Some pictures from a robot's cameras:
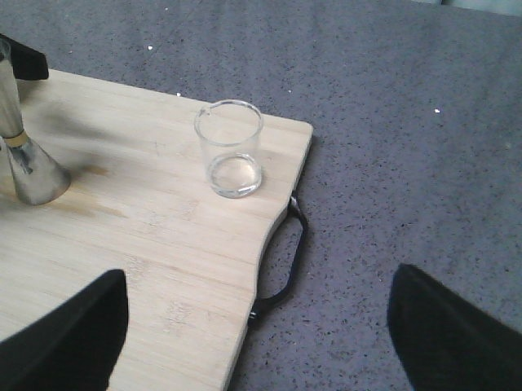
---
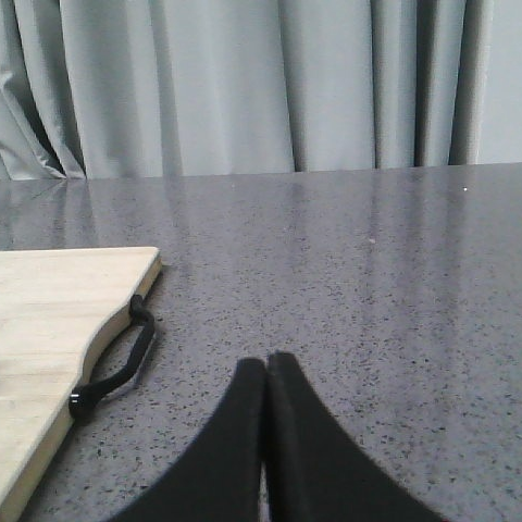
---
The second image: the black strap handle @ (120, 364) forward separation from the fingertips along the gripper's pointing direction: 166 mm
